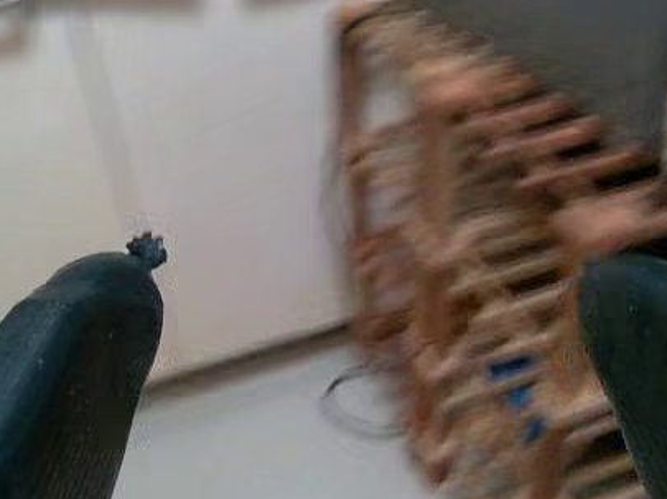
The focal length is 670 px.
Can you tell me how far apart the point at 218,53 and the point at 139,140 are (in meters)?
0.145

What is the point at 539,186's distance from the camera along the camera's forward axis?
18.93 inches

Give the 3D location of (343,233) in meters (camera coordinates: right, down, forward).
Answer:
(0.013, -0.024, 0.991)

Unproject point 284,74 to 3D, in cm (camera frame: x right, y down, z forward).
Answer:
(-6.2, -21.7, 82.0)

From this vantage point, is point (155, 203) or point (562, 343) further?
point (155, 203)

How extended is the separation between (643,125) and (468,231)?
262mm

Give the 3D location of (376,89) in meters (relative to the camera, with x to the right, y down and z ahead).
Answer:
(0.054, -0.204, 0.848)

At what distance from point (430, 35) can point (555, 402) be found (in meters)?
0.399

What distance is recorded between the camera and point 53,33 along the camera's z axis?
27.81 inches

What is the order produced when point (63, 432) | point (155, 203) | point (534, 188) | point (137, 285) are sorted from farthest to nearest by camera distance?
point (155, 203)
point (534, 188)
point (137, 285)
point (63, 432)

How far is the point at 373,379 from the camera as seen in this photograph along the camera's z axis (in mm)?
1117

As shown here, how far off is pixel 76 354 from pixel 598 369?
7.3cm

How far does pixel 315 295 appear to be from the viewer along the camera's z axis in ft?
3.427

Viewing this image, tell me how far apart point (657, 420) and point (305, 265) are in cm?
92.5

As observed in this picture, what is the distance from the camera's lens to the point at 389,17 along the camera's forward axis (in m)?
0.767

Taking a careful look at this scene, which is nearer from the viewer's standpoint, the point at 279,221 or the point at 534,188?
the point at 534,188

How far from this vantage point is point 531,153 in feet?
1.683

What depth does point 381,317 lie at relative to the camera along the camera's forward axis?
1.062 m

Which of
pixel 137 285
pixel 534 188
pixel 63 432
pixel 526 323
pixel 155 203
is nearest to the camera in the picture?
pixel 63 432

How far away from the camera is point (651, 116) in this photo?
448 millimetres

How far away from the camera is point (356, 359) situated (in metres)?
1.149

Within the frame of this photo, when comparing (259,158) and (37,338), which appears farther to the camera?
(259,158)

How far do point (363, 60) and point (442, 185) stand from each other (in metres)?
0.251
